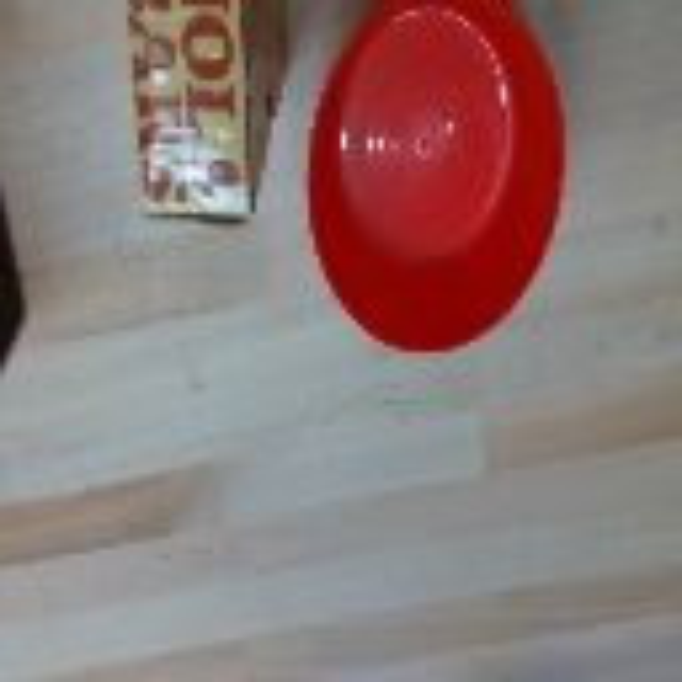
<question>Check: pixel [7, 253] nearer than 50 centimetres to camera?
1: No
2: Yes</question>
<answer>2</answer>
